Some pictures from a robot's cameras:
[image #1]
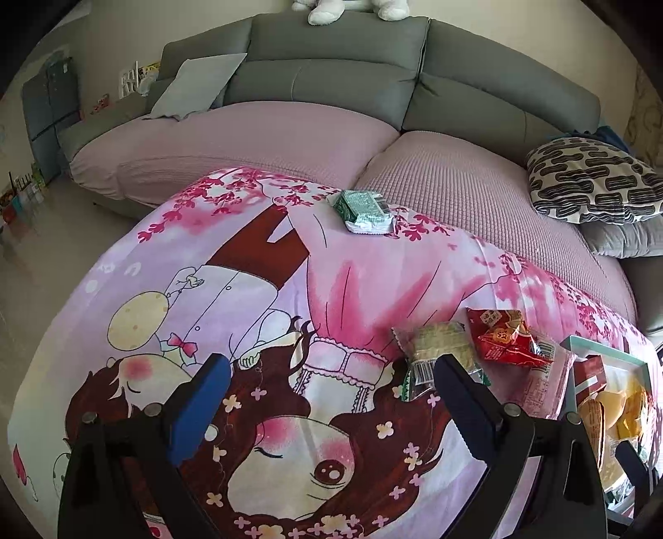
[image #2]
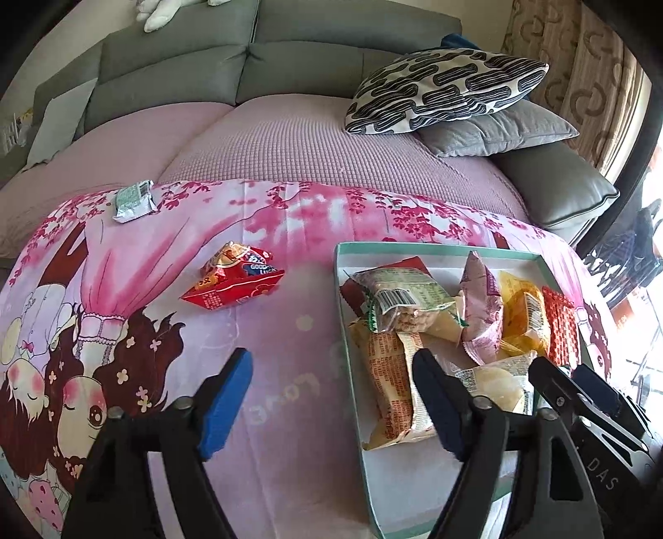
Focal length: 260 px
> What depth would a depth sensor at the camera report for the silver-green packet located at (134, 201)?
Around 22.8 cm
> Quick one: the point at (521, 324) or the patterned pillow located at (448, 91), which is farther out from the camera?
The patterned pillow located at (448, 91)
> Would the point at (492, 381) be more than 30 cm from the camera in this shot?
No
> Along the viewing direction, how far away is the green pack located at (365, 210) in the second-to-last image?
Around 26.5 cm
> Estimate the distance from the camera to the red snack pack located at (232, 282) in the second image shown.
Around 16.0 cm
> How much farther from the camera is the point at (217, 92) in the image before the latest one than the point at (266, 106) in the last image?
23.2 cm
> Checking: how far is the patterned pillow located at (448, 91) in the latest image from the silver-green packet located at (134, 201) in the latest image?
Around 50.5 cm
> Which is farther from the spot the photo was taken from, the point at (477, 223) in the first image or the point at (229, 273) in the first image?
The point at (477, 223) in the first image
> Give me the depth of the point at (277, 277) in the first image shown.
Around 21.7 cm
